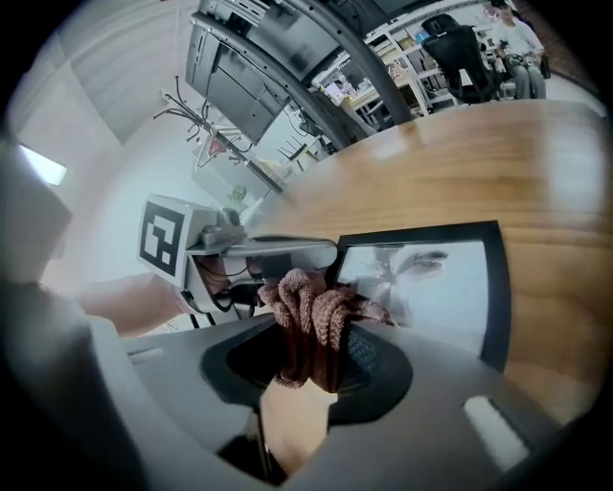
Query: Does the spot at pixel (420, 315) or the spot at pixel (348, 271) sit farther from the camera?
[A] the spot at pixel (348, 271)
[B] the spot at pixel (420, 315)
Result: [A]
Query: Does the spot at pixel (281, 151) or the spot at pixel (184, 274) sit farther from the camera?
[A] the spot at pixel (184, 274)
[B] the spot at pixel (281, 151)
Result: [B]
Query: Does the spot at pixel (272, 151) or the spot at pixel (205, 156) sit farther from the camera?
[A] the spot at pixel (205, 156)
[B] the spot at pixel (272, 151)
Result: [B]
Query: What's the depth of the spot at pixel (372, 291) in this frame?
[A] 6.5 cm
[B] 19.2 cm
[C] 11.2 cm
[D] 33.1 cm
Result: [C]
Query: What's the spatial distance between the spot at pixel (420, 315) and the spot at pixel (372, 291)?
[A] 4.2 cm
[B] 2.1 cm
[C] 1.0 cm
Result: [A]
